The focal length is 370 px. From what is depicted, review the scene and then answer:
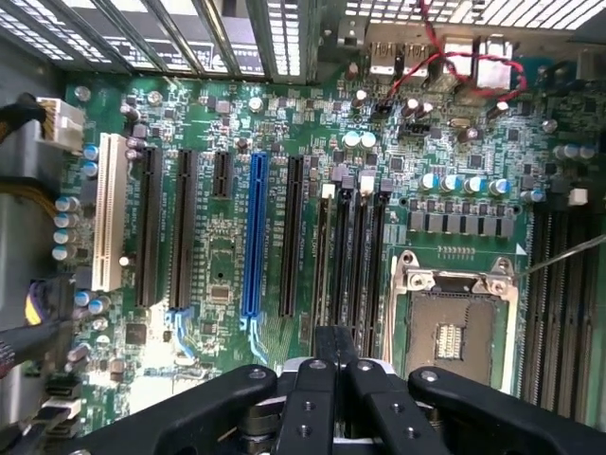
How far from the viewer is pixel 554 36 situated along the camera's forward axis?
0.591 ft

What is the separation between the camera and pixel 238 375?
102 millimetres

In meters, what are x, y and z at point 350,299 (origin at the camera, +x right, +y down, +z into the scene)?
(0.027, 0.038, 0.211)

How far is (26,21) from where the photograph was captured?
0.16 metres

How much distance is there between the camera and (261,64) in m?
0.19

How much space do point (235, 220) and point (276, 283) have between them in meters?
0.04

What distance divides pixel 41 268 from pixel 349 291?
0.17m

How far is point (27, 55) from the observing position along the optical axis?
0.621 feet

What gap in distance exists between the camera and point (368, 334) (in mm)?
211

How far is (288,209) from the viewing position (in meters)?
0.21

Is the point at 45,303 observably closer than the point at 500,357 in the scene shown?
Yes

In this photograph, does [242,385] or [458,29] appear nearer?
[242,385]

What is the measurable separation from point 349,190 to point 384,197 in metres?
0.02

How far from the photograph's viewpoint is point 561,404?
21.5 cm

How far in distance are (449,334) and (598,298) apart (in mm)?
90

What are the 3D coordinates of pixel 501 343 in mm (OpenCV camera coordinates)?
(116, 65, 215)

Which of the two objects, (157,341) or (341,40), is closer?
(341,40)

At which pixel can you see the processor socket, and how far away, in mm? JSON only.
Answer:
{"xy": [454, 328], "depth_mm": 213}
